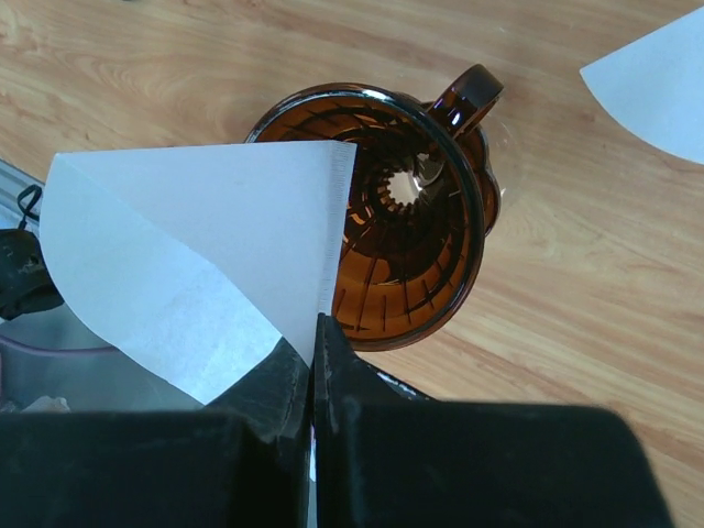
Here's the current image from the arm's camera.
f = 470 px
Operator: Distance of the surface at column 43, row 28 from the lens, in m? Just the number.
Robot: 0.494
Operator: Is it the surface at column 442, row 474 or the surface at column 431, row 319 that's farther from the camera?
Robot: surface at column 431, row 319
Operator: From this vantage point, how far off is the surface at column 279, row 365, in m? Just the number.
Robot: 0.094
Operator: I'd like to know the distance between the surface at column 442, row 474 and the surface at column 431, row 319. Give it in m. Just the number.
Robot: 0.154
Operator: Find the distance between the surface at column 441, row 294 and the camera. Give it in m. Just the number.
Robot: 0.186
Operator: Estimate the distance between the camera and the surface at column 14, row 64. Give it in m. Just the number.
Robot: 0.531
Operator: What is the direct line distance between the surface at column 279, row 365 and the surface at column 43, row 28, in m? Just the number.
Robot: 0.591
